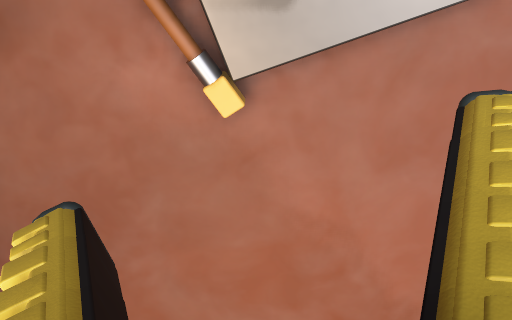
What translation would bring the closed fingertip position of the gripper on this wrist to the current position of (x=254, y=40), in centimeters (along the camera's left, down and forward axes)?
(0.5, -7.6, 12.6)

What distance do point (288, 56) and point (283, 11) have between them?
2.5cm

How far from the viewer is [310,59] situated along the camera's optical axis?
0.935 ft

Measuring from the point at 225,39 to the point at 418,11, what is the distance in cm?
10.6

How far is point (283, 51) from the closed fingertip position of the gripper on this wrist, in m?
0.15

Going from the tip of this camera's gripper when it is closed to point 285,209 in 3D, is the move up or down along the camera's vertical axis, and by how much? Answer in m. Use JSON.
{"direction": "down", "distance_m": 0.025}

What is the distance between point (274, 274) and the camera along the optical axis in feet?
1.19

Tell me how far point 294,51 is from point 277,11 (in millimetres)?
24

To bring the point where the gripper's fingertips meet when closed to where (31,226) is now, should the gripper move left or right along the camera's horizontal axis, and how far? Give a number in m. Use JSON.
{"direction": "left", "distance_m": 0.066}

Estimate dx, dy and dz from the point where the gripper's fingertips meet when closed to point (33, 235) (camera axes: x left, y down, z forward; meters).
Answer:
(0.065, 0.011, -0.010)

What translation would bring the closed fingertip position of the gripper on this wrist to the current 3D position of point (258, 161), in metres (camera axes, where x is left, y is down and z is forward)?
(0.002, -0.008, 0.177)

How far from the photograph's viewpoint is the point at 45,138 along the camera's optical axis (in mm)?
311

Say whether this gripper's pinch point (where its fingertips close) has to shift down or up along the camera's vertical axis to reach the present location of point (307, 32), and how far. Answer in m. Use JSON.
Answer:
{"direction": "up", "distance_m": 0.080}

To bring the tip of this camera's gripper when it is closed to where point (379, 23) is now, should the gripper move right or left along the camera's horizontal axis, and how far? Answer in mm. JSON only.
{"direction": "right", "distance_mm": 63}

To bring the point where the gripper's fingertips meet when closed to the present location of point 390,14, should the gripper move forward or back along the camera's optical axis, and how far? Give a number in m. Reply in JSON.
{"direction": "forward", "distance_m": 0.119}

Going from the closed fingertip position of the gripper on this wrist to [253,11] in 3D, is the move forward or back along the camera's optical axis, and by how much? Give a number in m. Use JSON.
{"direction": "forward", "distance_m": 0.119}

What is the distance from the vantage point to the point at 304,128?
0.31 meters

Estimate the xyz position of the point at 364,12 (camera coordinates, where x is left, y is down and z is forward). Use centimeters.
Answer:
(-5.9, -8.0, 25.8)

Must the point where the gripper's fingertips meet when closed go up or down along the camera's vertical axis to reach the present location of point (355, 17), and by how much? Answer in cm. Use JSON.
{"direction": "up", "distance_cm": 8.7}

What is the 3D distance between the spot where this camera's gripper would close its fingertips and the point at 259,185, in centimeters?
18.6
